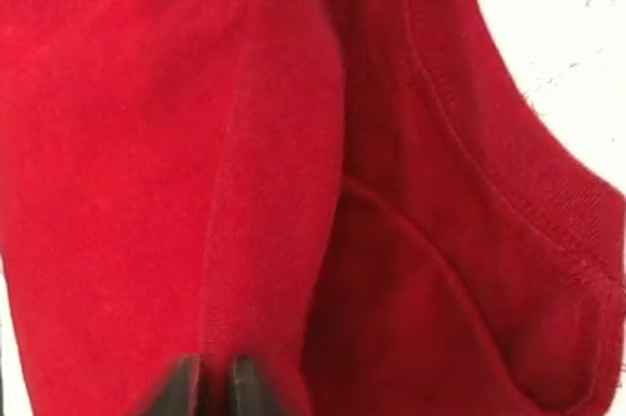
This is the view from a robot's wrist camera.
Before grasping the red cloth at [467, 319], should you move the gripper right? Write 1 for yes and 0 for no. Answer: 1
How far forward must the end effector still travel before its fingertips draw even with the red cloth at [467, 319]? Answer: 32 mm
